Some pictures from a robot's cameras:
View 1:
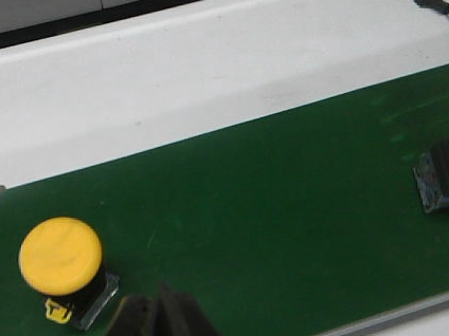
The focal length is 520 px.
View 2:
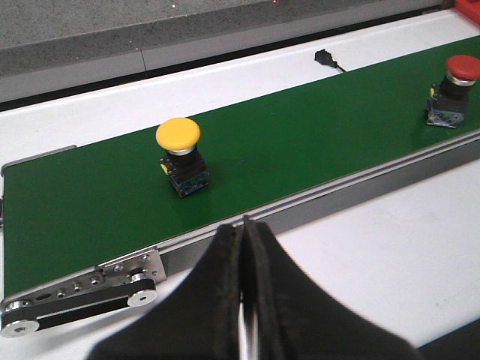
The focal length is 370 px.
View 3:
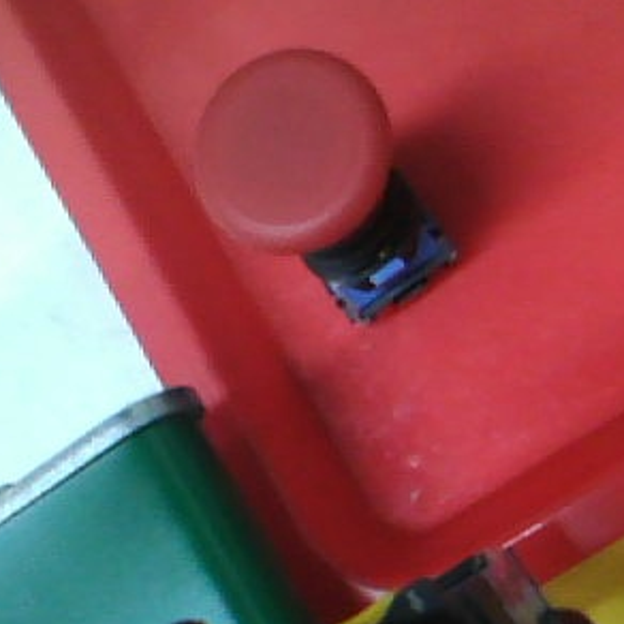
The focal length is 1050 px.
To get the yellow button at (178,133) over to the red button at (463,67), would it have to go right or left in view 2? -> right
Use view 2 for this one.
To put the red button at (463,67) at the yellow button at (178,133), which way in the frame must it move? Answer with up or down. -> down
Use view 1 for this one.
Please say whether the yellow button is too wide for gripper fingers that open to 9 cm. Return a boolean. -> false
